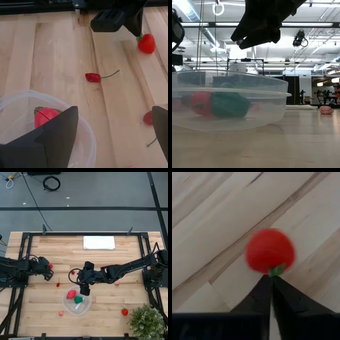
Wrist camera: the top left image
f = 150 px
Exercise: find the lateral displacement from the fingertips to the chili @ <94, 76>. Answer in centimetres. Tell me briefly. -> From here, 2.9 cm left.
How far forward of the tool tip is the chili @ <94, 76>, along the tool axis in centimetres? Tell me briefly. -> Something like 18.7 cm.
